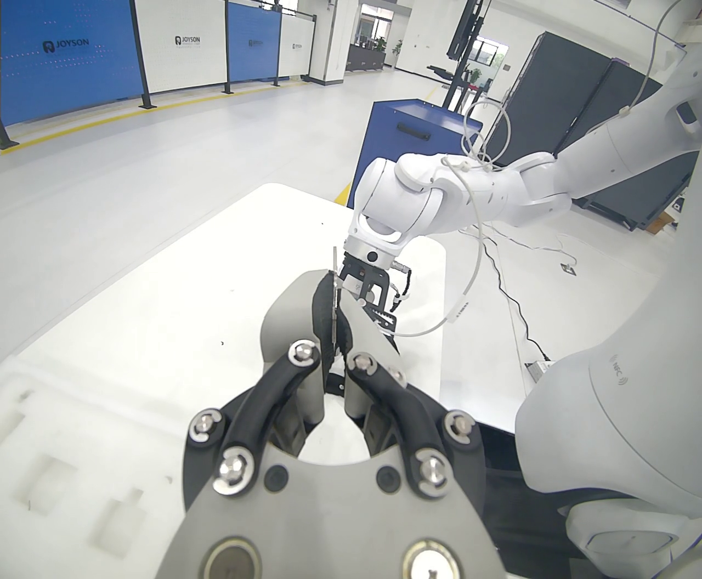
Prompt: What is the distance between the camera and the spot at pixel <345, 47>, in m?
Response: Approximately 4.84 m.

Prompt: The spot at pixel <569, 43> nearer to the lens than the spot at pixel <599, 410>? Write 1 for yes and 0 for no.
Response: 0

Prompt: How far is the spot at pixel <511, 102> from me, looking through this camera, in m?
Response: Approximately 2.92 m.

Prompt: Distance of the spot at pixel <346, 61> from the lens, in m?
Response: Approximately 5.06 m.

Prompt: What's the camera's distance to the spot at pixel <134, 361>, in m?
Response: Approximately 0.37 m.

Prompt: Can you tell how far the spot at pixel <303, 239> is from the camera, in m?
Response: Approximately 0.66 m.

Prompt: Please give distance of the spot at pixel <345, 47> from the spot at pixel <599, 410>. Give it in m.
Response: Approximately 6.69 m.

